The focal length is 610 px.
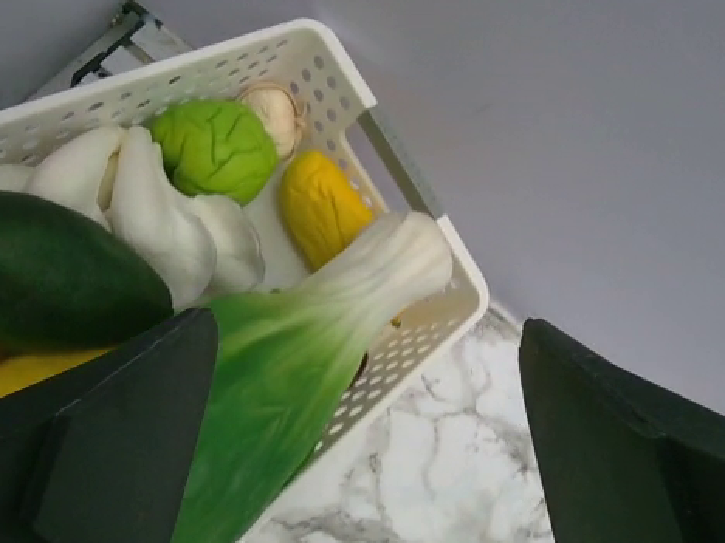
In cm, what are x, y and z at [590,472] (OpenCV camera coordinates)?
(3.6, 3.2, 9.5)

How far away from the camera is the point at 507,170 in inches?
15.14

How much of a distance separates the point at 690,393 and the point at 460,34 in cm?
35.1

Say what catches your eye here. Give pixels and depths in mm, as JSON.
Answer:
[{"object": "green cabbage", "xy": [211, 147], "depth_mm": 324}, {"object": "yellow corn", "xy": [322, 204], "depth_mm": 377}, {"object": "white lattice basket", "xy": [402, 181], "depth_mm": 377}, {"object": "green-and-white bok choy", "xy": [292, 344], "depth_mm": 257}]

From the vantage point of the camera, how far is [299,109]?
0.40 m

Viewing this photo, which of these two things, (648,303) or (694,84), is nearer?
(694,84)

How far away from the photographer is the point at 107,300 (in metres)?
0.25

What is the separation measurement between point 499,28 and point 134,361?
0.27 m

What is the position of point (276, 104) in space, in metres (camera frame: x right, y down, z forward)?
(-0.053, -0.105, 0.380)

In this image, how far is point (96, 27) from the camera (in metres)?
0.39

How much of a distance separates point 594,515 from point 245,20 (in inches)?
14.50

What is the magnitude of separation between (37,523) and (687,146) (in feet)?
1.08

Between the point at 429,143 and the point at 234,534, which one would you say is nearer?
the point at 234,534

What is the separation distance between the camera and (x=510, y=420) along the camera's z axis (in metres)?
0.47

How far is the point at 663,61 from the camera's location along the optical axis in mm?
281

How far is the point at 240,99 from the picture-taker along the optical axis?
0.38m

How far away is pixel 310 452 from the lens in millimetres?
285

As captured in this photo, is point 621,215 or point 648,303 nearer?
point 621,215
